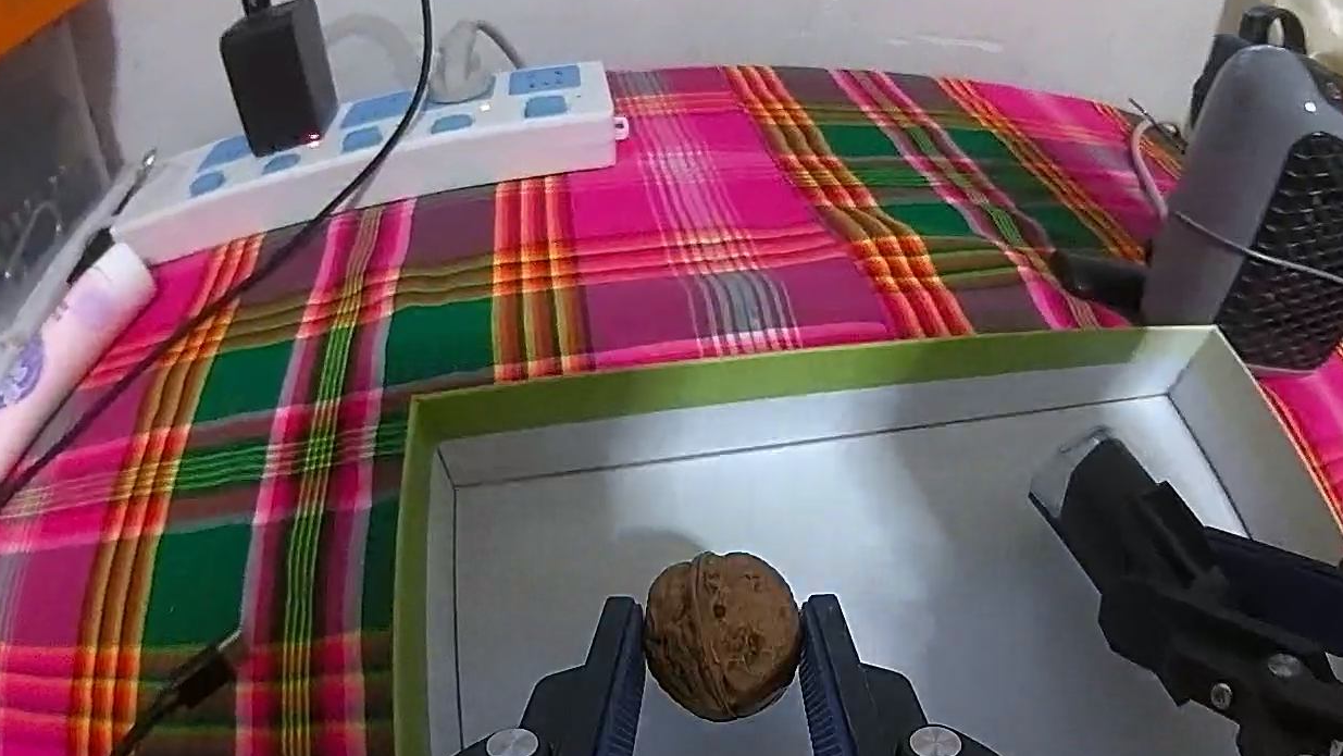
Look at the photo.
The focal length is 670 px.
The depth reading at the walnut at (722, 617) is 11 cm.
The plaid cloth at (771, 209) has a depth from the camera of 26 cm.
